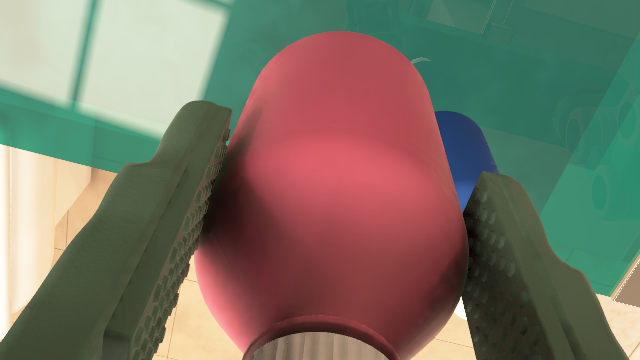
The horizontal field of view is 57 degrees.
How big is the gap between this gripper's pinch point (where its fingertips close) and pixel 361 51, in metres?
0.036

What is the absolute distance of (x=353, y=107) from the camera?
0.128 metres

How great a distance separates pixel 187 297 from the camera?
5.842 feet

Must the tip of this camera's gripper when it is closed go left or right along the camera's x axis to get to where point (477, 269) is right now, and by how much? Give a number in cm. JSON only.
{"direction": "right", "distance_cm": 2.6}

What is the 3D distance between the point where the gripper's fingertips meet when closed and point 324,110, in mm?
23

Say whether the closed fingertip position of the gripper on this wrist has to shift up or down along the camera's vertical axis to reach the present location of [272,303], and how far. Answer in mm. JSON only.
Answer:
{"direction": "down", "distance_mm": 26}

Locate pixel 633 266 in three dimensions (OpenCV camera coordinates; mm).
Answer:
(274, 76, 520)

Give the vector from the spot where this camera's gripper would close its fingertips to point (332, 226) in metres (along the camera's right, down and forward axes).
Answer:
(-0.004, 0.012, -0.041)

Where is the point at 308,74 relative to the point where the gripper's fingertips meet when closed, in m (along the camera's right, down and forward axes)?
(-0.009, -0.022, 0.002)

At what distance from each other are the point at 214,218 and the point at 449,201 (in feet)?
0.153

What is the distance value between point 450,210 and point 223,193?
0.147 ft

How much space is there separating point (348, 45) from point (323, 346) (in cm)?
10.0

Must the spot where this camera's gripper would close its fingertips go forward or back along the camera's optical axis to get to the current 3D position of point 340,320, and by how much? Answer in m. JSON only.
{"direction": "back", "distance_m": 0.052}

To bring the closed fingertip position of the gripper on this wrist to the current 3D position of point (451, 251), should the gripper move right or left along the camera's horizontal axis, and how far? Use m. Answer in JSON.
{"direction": "right", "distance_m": 0.019}

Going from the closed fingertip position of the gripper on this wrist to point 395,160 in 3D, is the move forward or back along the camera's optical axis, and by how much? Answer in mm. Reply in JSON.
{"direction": "back", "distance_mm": 32}

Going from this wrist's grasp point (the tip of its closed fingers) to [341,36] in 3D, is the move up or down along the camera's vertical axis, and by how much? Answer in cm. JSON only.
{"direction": "up", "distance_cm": 3.8}

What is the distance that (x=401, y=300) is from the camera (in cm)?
10.5

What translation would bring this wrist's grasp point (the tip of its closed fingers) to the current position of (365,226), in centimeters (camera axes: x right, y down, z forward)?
(0.2, 1.3, -4.0)

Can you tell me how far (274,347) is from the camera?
0.092m

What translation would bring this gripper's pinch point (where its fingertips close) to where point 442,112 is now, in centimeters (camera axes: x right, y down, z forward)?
(8.6, -4.7, 30.6)
